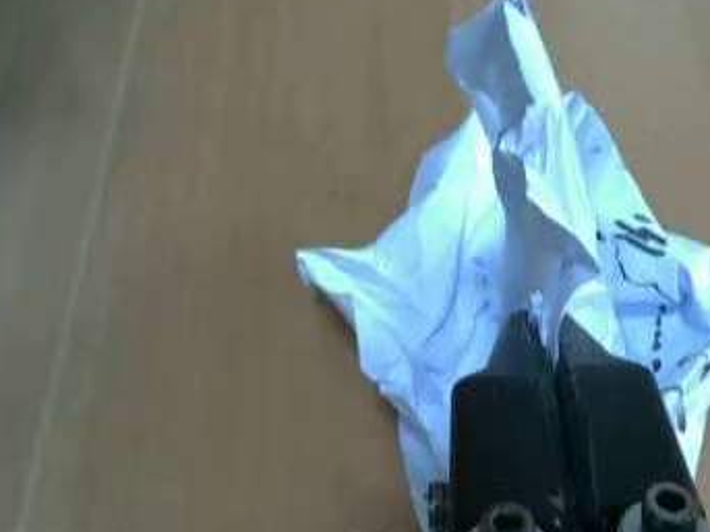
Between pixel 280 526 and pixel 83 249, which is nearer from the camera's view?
pixel 280 526

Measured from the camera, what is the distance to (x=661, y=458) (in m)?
0.095

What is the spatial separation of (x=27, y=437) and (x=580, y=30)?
0.234m

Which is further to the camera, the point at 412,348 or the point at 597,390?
the point at 412,348

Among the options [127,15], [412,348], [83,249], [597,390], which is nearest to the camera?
[597,390]

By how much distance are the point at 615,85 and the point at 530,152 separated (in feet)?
0.460

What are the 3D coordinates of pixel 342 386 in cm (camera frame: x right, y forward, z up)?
(-0.3, 20.9, -2.8)

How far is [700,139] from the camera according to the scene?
23.4 centimetres

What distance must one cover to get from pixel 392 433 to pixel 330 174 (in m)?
0.091

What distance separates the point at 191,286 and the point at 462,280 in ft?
0.336

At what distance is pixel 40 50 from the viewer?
13.15 inches

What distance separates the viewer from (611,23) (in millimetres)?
276

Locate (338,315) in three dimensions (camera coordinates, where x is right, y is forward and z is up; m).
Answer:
(-0.005, 0.223, -0.012)

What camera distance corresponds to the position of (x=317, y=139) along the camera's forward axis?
0.270 metres

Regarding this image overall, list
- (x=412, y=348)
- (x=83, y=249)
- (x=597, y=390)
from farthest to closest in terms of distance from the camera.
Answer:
(x=83, y=249) → (x=412, y=348) → (x=597, y=390)

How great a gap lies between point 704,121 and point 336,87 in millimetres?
147

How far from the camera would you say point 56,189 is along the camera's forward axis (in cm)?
28.3

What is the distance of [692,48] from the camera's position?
259 millimetres

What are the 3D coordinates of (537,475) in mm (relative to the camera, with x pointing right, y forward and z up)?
(28, 97, -24)

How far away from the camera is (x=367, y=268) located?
0.208 metres

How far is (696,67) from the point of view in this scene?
254mm

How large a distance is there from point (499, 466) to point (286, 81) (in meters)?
0.215

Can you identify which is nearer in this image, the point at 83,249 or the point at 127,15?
the point at 83,249
